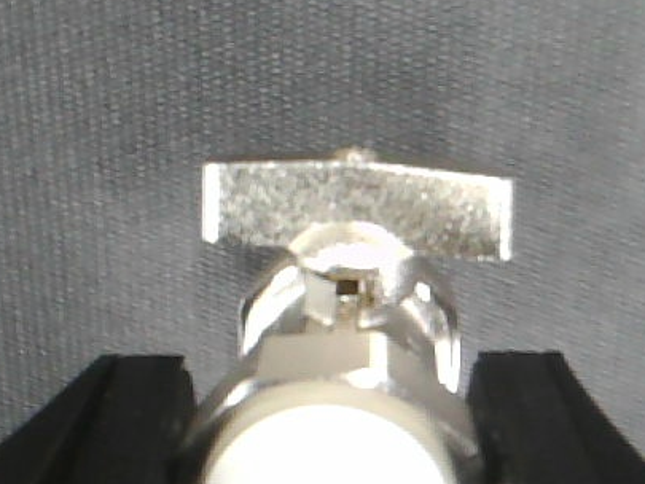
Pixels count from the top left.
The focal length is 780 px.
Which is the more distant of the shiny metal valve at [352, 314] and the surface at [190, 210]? The surface at [190, 210]
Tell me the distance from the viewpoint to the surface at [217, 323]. ~157 millimeters
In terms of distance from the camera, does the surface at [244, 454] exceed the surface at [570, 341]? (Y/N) N
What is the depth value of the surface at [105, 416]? ~94 millimeters
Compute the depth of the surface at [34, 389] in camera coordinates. ~168 millimeters
